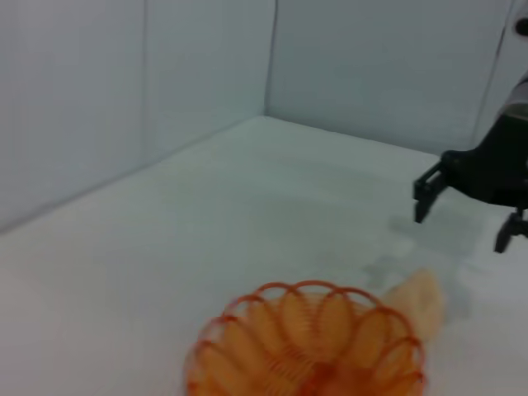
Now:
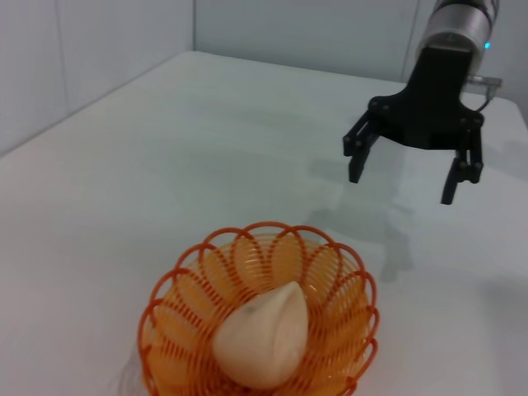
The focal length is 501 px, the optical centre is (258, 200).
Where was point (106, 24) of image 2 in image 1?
[188, 88]
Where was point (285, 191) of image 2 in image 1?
[338, 256]
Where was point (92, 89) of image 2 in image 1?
[168, 145]
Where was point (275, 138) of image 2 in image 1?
[334, 204]
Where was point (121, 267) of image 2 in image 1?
[173, 310]
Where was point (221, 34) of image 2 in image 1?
[292, 105]
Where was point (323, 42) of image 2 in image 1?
[390, 118]
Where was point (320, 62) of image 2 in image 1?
[385, 137]
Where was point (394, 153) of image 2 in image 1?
[454, 231]
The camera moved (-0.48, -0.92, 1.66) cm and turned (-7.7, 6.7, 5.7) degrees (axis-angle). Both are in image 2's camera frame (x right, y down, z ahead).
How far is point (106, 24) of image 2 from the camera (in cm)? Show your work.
Match in image 1: (188, 88)
Lens distortion: small
Without the rotation = (188, 88) rotated by (7.7, -6.7, -5.7) degrees = (108, 22)
Shift in x = 108 - 106 = 2 px, too small to triangulate
Depth ~ 68.1 cm
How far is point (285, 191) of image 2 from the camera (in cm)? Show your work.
Match in image 1: (338, 256)
Lens distortion: small
Without the rotation = (338, 256) rotated by (7.7, -6.7, -5.7) degrees = (280, 183)
Shift in y = 183 - 191 = -8 px, too small to triangulate
Depth ~ 53.7 cm
